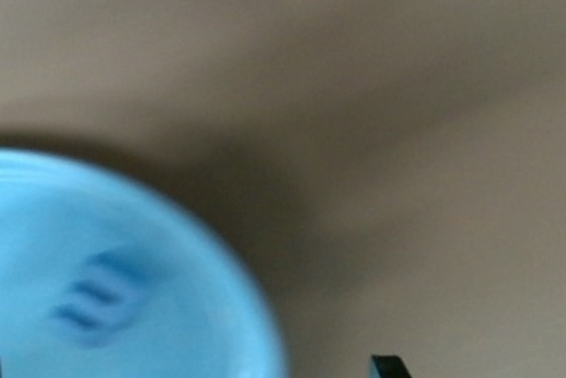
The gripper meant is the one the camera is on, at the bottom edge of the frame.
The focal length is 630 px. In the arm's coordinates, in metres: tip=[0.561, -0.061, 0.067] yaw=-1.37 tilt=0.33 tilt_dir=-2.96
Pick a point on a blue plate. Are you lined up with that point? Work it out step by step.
Blue plate: at (131, 328)
Going straight down, the gripper lands at: (197, 246)
Gap right in the image ~ -0.028 m
Gap up in the image ~ -0.042 m
Image right, in the arm's axes = (cos(yaw), sin(yaw)) = (cos(-1.37), sin(-1.37)) = (0.199, -0.980)
Image up, in the arm's axes = (-sin(yaw), cos(yaw)) = (0.980, 0.199)
Move = gap right * image right + gap up * image up = -0.028 * (0.199, -0.980) + (-0.042) * (0.980, 0.199) = (-0.047, 0.019) m
New position = tip + move = (0.561, -0.061) + (-0.047, 0.019) = (0.514, -0.042) m
Length of the move = sqrt((-0.047)**2 + 0.019**2) = 0.051 m
Lined up (within 0.02 m)? 0.051 >= 0.02, so no
